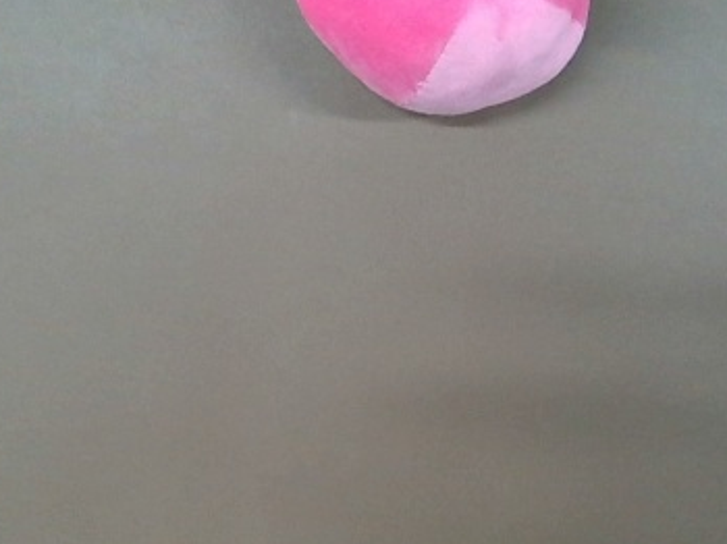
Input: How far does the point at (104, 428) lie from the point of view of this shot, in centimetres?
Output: The camera sees the point at (104, 428) at a depth of 62.6 centimetres.
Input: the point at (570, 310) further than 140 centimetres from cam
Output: no
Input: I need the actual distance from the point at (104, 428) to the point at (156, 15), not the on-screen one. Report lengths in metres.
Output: The point at (156, 15) lies at a distance from the point at (104, 428) of about 0.315 metres.
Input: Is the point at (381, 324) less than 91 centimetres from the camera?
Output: yes
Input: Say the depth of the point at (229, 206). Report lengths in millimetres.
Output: The z-distance from the camera to the point at (229, 206) is 595 millimetres.
